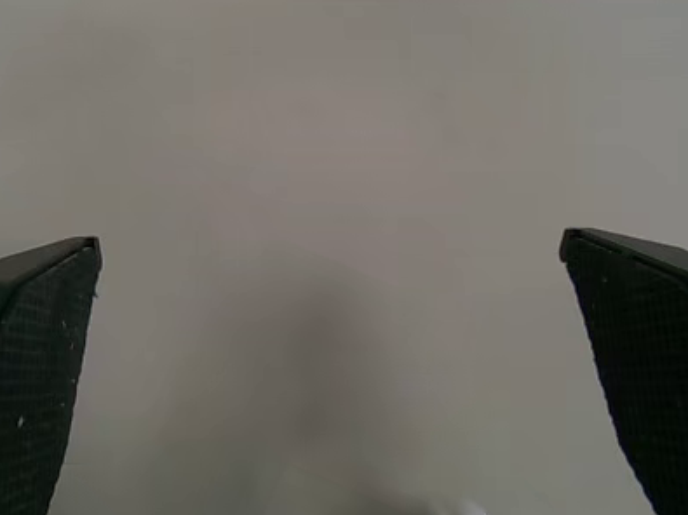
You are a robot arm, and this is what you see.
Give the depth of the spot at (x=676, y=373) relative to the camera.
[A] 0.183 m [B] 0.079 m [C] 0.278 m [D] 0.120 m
[B] 0.079 m
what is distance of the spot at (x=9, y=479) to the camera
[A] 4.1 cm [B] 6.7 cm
[B] 6.7 cm
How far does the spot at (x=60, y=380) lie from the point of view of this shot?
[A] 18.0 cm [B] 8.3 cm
[B] 8.3 cm
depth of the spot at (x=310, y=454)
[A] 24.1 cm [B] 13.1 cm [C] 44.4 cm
[B] 13.1 cm
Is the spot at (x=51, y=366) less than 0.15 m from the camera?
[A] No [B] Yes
[B] Yes
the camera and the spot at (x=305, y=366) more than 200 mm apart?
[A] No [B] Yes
[A] No
